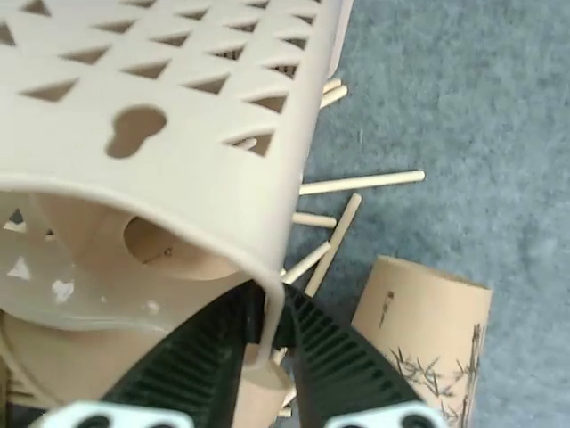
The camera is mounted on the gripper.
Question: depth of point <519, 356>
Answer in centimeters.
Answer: approximately 22.2 centimeters

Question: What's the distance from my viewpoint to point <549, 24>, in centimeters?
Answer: approximately 22.3 centimeters

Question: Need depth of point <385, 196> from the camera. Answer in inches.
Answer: approximately 8.8 inches

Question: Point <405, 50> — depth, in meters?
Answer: approximately 0.224 meters

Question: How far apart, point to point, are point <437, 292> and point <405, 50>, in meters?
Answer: approximately 0.137 meters

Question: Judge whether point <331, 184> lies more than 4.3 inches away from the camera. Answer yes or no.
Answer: yes

